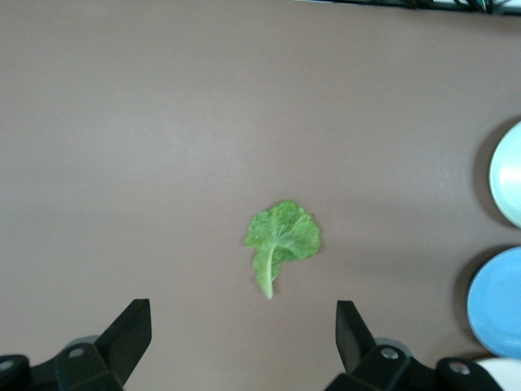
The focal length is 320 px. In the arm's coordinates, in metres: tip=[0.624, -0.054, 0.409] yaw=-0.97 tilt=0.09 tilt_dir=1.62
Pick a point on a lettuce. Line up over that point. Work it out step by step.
Lettuce: pixel (282, 238)
Where the gripper would land: (275, 225)
Offset right in the image ≈ 0.012 m
Offset up in the image ≈ -0.023 m
Image right, in the arm's axes = (cos(yaw), sin(yaw)) = (cos(-0.97), sin(-0.97)) = (0.565, -0.825)
Image up, in the arm's axes = (-sin(yaw), cos(yaw)) = (0.825, 0.565)
Move = offset right × image right + offset up × image up = 0.012 × (0.565, -0.825) + (-0.023) × (0.825, 0.565) = (-0.012, -0.023) m
Goal = tip + move = (0.624, -0.054) + (-0.012, -0.023) = (0.612, -0.077) m
Distance to move = √((-0.012)² + (-0.023)²) = 0.026 m
Lined up already (within 0.02 m)? 0.026 ≥ 0.02, so no
